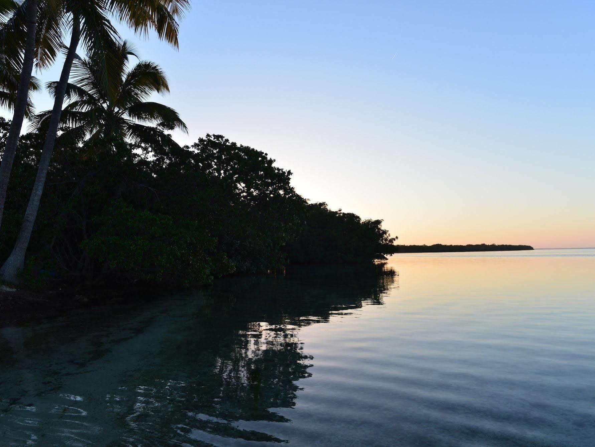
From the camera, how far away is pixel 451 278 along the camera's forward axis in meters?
32.7

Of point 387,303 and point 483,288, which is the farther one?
point 483,288

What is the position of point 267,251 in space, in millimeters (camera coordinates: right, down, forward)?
(-2441, 2278, 34477)

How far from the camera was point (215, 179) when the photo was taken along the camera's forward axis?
86.5 ft

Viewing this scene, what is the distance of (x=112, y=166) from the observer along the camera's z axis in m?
19.3

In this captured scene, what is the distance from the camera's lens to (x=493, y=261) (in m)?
69.6

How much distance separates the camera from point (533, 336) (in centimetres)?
1112

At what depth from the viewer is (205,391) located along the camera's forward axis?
6277mm

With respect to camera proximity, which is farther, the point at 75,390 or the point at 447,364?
the point at 447,364

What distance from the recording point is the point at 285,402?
5927mm

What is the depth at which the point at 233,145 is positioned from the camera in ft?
91.2

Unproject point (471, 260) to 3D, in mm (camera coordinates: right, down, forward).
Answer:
(31272, 6586, 77961)

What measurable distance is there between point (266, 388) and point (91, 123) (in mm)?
20514

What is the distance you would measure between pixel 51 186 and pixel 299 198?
15.2m

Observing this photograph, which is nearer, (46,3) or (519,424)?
(519,424)

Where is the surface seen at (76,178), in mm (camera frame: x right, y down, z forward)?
(-10159, -2053, 19444)

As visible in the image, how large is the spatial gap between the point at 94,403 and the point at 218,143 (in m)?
23.8

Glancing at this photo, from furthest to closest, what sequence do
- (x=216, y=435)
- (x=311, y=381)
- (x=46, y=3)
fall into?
(x=46, y=3)
(x=311, y=381)
(x=216, y=435)

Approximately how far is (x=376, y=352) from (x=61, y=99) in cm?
1499

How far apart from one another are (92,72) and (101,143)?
5.94m

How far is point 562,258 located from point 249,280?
68969 mm

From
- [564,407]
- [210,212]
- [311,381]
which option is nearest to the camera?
[564,407]

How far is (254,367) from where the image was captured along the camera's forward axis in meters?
7.77
